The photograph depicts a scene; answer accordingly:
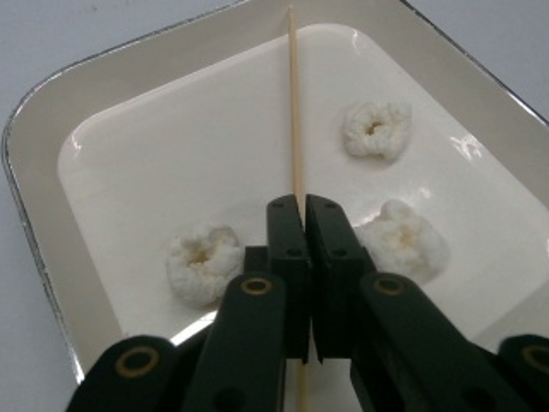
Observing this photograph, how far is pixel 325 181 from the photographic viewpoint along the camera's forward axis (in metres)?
0.127

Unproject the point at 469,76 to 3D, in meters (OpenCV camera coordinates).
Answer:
(0.068, -0.045, 0.132)

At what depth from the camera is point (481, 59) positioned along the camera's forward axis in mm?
159

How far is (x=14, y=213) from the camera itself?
0.120 meters

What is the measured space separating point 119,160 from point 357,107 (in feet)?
0.281

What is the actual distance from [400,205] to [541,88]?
0.306 ft

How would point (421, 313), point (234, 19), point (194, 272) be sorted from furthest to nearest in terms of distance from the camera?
1. point (234, 19)
2. point (194, 272)
3. point (421, 313)

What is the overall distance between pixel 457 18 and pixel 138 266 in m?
0.172

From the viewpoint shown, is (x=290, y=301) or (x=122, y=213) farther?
(x=122, y=213)

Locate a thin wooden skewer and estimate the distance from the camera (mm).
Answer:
(294, 103), 139 mm

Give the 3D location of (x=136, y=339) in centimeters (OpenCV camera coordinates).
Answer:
(-2.3, 2.2, 6.0)

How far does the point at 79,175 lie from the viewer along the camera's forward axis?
125 mm

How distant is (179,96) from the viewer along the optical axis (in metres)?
0.141

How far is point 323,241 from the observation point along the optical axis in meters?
0.080

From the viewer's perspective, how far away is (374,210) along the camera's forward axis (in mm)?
122

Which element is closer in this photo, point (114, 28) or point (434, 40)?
point (434, 40)

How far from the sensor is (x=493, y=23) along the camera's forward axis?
169 mm

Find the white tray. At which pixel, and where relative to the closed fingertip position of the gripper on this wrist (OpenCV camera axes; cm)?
[35,155], offset (-8.4, -2.4, 0.4)

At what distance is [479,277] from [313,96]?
8.4 centimetres
